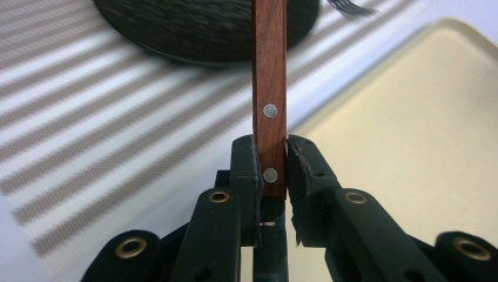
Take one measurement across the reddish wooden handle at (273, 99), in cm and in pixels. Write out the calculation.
True size ~ 1.2 cm
Edge pixels: (254, 99), (284, 99)
Apparent size = 284 - 254 = 30 px
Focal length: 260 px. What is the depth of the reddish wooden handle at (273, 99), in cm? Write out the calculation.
Distance from the camera = focal length * true size / apparent size = 260 * 1.2 / 30 = 10.4 cm
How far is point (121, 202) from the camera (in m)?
0.17
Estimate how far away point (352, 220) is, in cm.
6.1
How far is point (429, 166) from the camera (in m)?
0.21
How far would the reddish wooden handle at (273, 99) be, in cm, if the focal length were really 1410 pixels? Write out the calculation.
Distance from the camera = focal length * true size / apparent size = 1410 * 1.2 / 30 = 56.4 cm
